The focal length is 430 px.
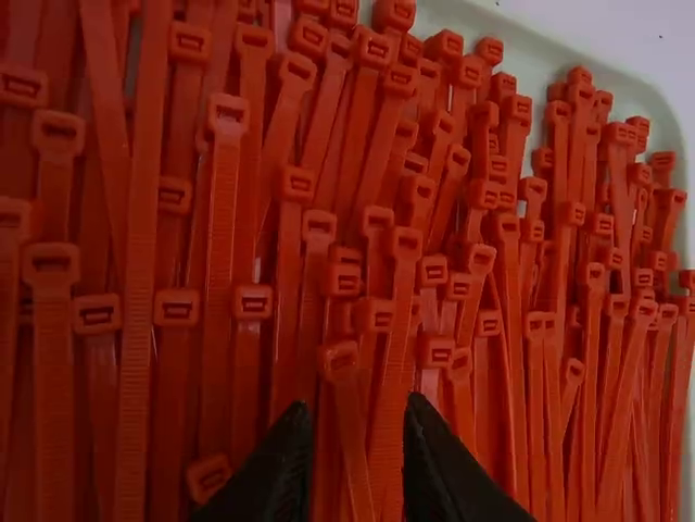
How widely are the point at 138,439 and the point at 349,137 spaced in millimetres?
90

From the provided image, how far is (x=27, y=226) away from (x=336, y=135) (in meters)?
0.074

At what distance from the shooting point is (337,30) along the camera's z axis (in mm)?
122

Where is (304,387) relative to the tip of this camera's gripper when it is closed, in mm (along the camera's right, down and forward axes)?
(-13, -4, 11)

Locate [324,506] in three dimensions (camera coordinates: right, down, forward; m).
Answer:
(-0.008, 0.060, 0.105)

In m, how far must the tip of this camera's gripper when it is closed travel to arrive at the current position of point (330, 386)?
0.015

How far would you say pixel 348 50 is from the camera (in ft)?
0.394

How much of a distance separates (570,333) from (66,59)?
171mm

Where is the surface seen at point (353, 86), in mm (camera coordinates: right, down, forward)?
(-1, -51, 120)

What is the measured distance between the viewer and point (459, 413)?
4.98 inches

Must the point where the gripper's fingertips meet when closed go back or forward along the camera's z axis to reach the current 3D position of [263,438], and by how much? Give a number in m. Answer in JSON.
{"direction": "back", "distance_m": 0.022}

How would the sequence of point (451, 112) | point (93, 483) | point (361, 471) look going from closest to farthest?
point (93, 483), point (361, 471), point (451, 112)

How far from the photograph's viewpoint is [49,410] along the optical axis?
83 millimetres

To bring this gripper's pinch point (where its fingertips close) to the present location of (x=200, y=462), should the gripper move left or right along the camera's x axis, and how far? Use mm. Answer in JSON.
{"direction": "left", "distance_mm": 36}

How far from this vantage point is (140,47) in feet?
0.314

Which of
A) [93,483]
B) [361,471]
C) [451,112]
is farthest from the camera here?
[451,112]

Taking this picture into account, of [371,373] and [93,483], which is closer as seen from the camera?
[93,483]

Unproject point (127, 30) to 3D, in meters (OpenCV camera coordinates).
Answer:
(-0.052, -0.053, 0.095)

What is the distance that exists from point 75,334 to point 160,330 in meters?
0.016

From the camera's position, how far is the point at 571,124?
0.164 m

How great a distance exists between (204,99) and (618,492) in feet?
0.646

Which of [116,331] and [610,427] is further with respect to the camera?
[610,427]

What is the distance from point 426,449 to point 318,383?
36mm

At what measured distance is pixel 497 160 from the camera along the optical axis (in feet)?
0.472

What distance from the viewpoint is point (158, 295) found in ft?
0.299

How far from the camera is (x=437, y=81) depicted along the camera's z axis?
137 mm
